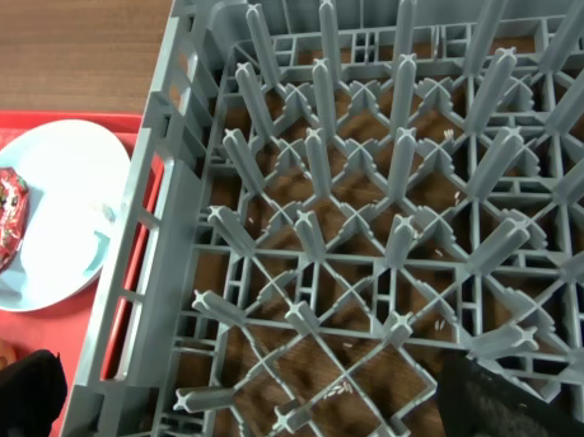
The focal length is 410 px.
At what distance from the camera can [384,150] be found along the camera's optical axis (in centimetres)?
32.7

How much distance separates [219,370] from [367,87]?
237 millimetres

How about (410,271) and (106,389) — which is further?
(410,271)

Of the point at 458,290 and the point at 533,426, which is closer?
the point at 533,426

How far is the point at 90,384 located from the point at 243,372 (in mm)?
109

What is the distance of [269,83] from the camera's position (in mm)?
358

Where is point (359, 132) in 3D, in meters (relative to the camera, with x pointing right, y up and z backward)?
(0.053, 0.069, -0.339)

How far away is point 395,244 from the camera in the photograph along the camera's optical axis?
0.24m

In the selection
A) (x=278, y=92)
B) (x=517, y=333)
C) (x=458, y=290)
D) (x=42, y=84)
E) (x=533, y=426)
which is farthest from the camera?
(x=42, y=84)

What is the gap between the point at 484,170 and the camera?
10.84 inches

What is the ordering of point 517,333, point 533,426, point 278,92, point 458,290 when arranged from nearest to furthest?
1. point 533,426
2. point 517,333
3. point 458,290
4. point 278,92

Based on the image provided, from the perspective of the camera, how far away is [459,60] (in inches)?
13.35

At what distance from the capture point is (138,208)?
0.25m

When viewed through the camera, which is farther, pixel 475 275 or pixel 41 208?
pixel 41 208

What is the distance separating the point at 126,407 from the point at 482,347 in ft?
0.70

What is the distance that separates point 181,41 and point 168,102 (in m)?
0.05

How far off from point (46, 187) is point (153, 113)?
0.590 feet

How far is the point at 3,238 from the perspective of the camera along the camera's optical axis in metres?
0.35

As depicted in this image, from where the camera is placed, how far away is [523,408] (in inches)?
2.80

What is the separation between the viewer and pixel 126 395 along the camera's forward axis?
244 mm

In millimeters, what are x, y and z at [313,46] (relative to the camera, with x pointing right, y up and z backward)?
(19, 155, -376)

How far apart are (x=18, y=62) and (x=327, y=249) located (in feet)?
1.43

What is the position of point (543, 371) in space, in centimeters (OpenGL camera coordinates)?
(14.8, -9.1, -25.9)
